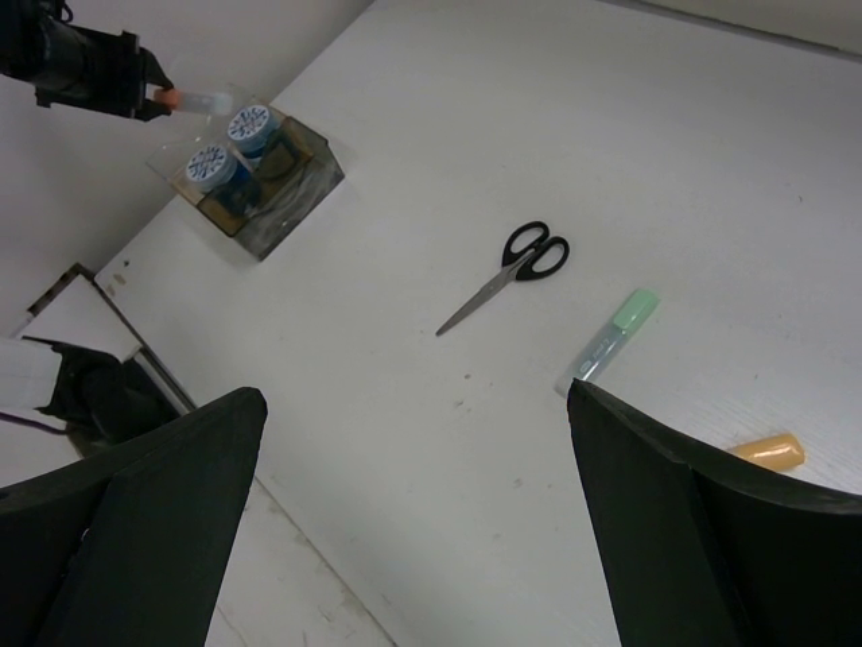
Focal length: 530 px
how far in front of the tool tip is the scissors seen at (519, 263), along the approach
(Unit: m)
The fingertips would draw even with the scissors seen at (519, 263) after a forward move of 0.309 m.
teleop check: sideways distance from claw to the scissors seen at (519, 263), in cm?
Laterally, the scissors seen at (519, 263) lies away from the gripper tips by 9.2 cm right.
